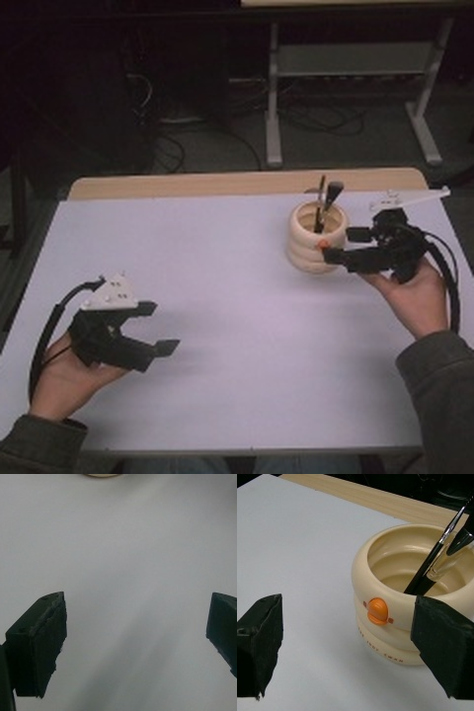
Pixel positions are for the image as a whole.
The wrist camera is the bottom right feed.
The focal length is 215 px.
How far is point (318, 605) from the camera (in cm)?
27.3
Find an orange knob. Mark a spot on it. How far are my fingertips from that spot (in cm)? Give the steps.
Where the fingertips would meet: at (343, 605), depth ≈ 11.2 cm
Orange knob: at (377, 610), depth ≈ 15.0 cm
Forward = object depth − fingertip depth = 15.0 − 11.2 = 3.8 cm
Right of the fingertips ≈ 2.7 cm
Down from the fingertips ≈ 0.6 cm
Total distance = √(forward² + right² + down²) = √(3.8² + 2.7² + 0.6²) = 4.7 cm
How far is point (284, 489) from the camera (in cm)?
49.4
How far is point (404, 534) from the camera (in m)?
0.193
